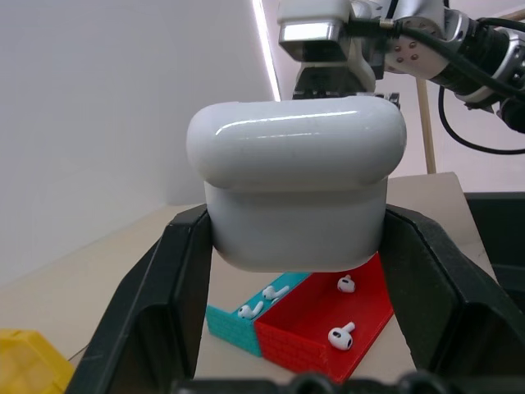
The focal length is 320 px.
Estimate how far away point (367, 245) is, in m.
0.09
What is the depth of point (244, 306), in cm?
31.9
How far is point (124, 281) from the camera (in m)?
0.06
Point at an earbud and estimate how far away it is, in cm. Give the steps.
Location: (340, 336)
Endpoints: (328, 336), (350, 336)
Apparent size = 350 - 328 = 22 px
Actual size ~ 1.7 cm
Distance = focal length * actual size / apparent size = 320 * 1.7 / 22 = 24.7 cm
